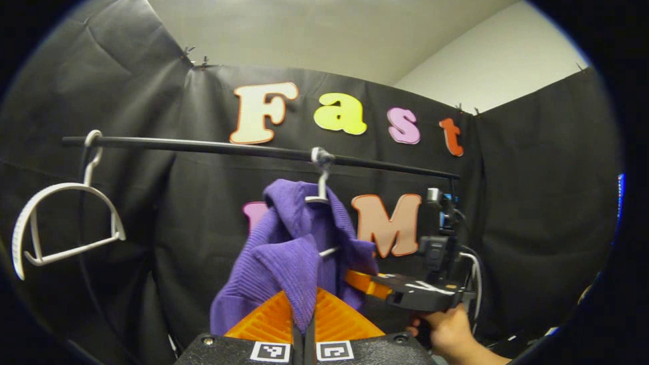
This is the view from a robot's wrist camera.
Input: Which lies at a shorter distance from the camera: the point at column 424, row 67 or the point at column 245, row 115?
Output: The point at column 245, row 115.
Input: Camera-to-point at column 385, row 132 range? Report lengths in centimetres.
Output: 91.1cm.
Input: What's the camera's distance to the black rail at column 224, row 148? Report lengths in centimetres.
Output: 26.4cm.
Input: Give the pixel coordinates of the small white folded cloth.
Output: Not in frame.
